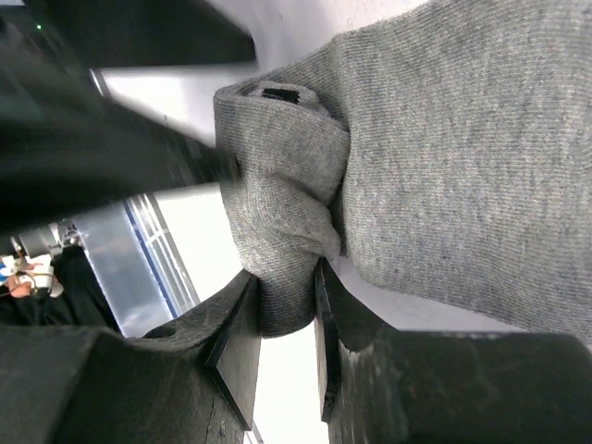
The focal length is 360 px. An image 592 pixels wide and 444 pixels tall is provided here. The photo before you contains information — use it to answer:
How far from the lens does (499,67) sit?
0.266 feet

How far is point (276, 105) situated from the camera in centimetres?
10.4

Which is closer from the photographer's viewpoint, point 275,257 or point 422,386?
point 422,386

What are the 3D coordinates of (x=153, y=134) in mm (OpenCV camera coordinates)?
(-36, -21, 88)

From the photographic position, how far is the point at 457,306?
107mm

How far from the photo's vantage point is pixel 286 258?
122 millimetres

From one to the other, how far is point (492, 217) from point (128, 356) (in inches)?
3.36

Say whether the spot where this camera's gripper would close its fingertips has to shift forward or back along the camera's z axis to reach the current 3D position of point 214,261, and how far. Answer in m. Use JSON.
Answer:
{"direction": "forward", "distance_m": 0.105}

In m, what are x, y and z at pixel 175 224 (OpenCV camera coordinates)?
(-0.102, 0.003, 0.289)

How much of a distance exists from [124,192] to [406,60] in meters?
0.08

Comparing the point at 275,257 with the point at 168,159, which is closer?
the point at 168,159

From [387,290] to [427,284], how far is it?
20 millimetres

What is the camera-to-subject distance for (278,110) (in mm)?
104

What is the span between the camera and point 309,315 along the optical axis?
0.13 meters

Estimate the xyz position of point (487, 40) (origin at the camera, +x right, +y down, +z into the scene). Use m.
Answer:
(0.041, -0.041, 0.081)

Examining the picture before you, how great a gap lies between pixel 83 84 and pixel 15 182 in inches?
1.43

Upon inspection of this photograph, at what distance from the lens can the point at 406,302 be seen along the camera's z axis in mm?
121

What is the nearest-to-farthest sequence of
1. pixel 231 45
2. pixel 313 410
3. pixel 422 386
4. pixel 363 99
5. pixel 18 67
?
1. pixel 422 386
2. pixel 18 67
3. pixel 363 99
4. pixel 231 45
5. pixel 313 410

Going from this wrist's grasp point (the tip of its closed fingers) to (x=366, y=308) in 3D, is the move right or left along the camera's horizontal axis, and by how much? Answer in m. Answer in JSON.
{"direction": "right", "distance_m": 0.021}

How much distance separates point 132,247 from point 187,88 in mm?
267

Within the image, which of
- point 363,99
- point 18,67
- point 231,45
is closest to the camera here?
point 18,67

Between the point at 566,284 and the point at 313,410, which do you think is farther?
the point at 313,410

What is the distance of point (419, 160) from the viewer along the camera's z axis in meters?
0.10

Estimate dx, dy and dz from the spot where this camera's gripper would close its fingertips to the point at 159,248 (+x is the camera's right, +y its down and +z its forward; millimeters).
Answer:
(-128, 8, 187)

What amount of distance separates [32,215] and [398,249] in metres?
0.11

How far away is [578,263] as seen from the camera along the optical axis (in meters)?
0.08

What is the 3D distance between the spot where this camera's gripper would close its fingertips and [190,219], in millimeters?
137
